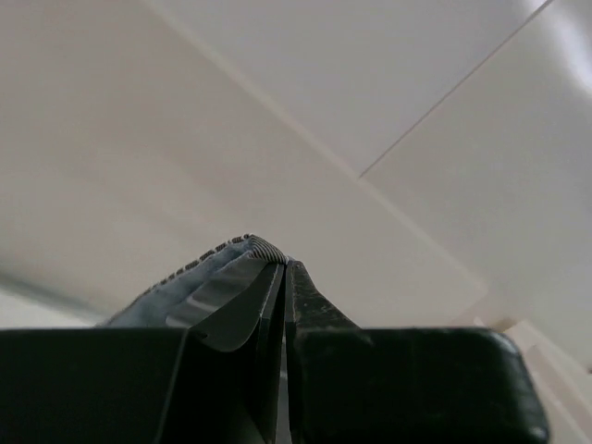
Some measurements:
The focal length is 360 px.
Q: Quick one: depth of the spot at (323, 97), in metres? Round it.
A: about 0.56 metres
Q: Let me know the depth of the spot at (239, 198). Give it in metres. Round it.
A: about 0.65 metres
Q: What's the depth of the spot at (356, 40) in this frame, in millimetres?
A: about 514 millimetres
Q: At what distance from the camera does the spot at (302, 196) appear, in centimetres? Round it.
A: about 66 centimetres
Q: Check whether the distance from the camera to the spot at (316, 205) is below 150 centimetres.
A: yes
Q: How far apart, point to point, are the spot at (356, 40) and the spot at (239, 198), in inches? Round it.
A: about 13 inches
